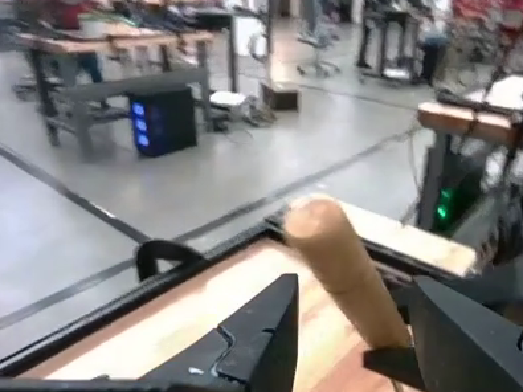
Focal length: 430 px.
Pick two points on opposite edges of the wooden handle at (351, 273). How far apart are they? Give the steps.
Actual size ≈ 1.5 cm
Edges: (326, 289), (371, 262)
Apparent size = sqrt((371 - 326)^2 + (289 - 262)^2) = 52 px
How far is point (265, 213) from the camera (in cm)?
269.3
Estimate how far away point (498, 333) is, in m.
0.07
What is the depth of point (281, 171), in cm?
336.0
